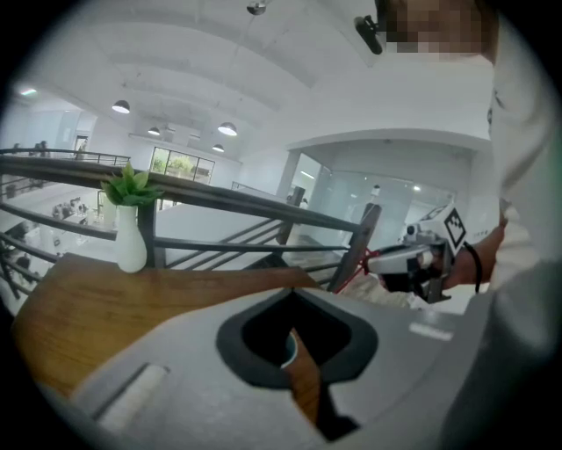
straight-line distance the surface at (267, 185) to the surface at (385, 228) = 3.4 meters
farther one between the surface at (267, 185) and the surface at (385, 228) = the surface at (267, 185)
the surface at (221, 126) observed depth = 2.8 meters
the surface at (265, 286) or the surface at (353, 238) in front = the surface at (265, 286)
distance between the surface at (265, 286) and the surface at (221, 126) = 4.0 meters
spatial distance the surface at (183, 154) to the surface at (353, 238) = 7.6 meters
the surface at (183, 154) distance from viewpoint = 5.0 meters
